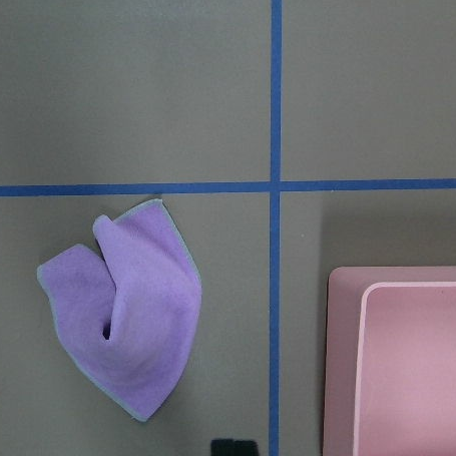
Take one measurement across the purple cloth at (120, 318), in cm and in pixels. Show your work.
Actual size ≈ 14.3 cm
Edge pixels: (64, 347), (200, 279)
Size in pixels = sqrt((200 - 64)^2 + (347 - 279)^2) = 152 px
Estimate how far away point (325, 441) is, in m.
0.46
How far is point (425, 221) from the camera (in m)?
0.46
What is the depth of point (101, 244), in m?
0.42
